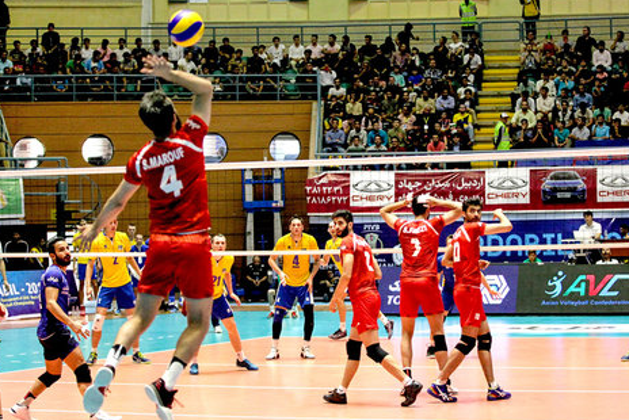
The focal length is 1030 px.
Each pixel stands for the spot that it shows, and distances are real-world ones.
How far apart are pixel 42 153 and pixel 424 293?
18108mm

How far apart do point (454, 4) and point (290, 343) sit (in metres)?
19.3

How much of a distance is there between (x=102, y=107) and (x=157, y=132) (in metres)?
22.2

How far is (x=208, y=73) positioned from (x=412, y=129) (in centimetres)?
654

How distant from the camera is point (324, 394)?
11.7m

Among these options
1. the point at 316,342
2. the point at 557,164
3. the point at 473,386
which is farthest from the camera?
the point at 557,164

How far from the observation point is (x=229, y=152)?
91.5ft

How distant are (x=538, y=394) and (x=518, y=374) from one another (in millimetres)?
1691

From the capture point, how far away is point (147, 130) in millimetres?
28357

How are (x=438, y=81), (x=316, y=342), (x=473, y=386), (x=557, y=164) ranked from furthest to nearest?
1. (x=438, y=81)
2. (x=557, y=164)
3. (x=316, y=342)
4. (x=473, y=386)

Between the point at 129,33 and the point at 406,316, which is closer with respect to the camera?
the point at 406,316

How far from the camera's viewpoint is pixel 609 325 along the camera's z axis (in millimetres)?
19638

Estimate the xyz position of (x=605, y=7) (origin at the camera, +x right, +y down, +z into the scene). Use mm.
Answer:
(9554, -6659, 33582)

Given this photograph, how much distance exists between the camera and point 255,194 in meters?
25.6

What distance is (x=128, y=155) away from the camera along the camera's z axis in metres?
27.8

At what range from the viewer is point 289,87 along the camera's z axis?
29130 mm

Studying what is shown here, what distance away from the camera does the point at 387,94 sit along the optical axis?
94.4ft

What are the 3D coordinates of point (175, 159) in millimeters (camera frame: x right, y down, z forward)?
(-877, -321, 6487)

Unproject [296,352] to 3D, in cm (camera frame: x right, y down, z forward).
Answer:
(-29, 227, 1634)

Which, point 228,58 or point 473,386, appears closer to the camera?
point 473,386

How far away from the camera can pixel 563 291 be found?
21.8 meters

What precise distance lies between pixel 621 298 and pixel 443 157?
9.51 metres

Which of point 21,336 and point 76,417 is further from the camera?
point 21,336
